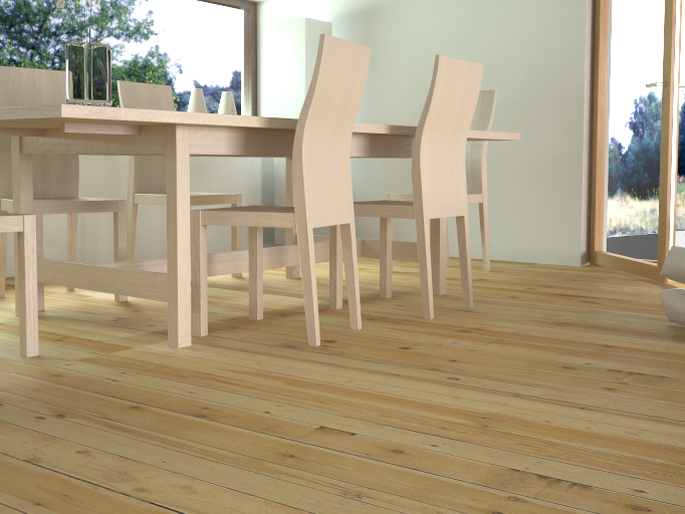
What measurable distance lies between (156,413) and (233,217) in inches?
39.0

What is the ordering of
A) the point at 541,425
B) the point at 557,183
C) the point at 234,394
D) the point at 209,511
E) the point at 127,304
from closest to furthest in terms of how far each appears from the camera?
the point at 209,511 < the point at 541,425 < the point at 234,394 < the point at 127,304 < the point at 557,183

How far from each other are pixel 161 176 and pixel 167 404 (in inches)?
105

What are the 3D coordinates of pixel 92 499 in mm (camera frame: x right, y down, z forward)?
(-444, 432, 1640)

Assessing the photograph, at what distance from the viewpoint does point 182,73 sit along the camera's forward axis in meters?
6.12

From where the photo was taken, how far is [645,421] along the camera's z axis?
2076mm

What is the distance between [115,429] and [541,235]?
374cm

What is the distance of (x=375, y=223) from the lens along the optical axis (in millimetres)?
6096

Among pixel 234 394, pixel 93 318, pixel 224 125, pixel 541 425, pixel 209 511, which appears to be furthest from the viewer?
pixel 93 318

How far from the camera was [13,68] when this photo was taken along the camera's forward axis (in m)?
4.01

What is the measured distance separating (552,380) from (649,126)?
8.21ft

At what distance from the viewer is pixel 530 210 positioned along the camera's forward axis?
537cm

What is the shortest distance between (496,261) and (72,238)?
2547mm

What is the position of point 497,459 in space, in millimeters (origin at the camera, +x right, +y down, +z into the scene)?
(318, 414, 1823)

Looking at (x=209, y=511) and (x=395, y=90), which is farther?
(x=395, y=90)

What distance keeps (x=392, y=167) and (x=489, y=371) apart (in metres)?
3.52

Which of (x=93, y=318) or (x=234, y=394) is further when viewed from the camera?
(x=93, y=318)

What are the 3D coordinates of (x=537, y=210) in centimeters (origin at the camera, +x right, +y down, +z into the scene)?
(119, -28, 535)

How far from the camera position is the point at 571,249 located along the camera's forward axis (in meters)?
5.24

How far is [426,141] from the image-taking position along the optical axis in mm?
3434

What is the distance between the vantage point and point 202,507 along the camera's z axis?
159 cm

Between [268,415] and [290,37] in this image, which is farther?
[290,37]

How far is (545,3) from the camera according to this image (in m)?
5.20
